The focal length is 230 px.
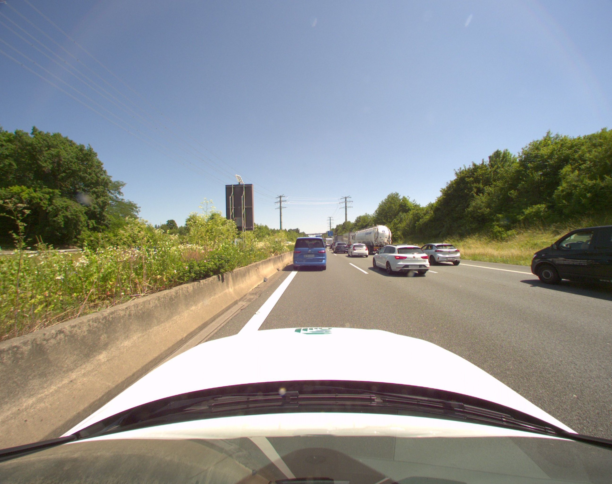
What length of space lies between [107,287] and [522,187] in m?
34.2

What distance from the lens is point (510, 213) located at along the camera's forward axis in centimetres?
2407

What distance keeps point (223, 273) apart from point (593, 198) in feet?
89.5

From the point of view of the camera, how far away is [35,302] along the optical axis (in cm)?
233

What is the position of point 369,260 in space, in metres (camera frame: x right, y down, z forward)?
(5.23, 1.70, 20.32)

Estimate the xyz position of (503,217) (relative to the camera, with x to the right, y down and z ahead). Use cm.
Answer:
(2093, -248, 2479)

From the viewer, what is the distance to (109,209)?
49.9 meters

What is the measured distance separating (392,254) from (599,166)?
21394 millimetres

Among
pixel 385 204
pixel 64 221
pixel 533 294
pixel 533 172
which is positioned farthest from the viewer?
pixel 385 204

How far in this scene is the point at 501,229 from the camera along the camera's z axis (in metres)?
23.7

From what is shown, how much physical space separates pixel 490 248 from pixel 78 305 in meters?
24.9

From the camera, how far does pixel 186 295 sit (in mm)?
4128

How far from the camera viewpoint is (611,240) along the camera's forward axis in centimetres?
630

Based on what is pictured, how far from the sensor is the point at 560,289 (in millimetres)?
7029

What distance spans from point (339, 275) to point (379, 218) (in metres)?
65.6

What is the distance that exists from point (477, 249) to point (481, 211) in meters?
7.62

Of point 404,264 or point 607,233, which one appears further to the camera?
point 404,264

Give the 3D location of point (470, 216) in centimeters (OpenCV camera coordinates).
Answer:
(2110, -318, 3016)

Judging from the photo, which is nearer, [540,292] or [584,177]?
[540,292]

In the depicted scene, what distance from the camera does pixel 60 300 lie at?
2744 millimetres

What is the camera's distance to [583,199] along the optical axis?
17941 mm

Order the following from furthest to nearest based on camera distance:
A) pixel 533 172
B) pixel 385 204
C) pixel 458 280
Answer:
1. pixel 385 204
2. pixel 533 172
3. pixel 458 280

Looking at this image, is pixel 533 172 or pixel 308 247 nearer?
pixel 308 247
